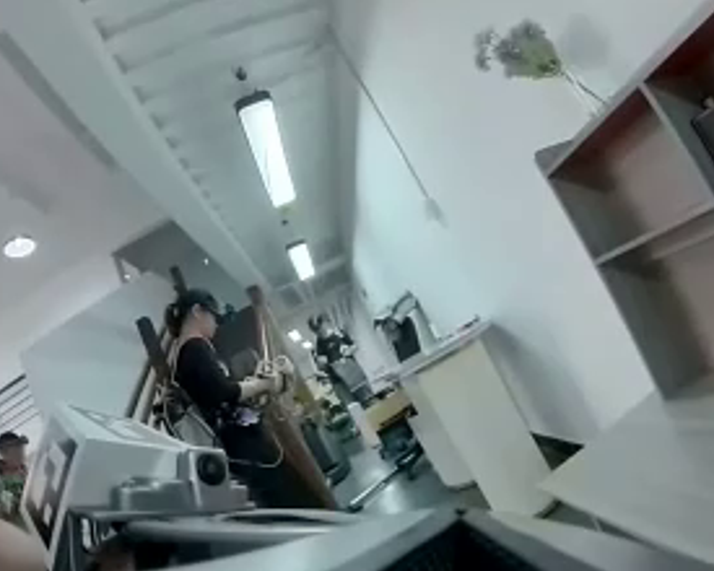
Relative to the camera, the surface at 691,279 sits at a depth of fifty-six centimetres.
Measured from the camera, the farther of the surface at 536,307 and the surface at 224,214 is the surface at 224,214.
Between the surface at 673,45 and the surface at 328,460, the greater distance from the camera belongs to the surface at 328,460.
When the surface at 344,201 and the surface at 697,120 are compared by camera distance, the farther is the surface at 344,201.
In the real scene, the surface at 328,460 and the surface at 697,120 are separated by three hundred twenty-seven centimetres, point to point.
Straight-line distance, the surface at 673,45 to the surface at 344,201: two hundred ninety-six centimetres.
